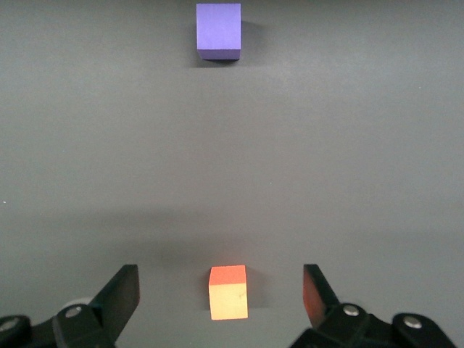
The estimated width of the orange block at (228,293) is 6.1 cm.
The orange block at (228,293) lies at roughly 45.2 cm from the camera.
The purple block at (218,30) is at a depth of 38.7 cm.
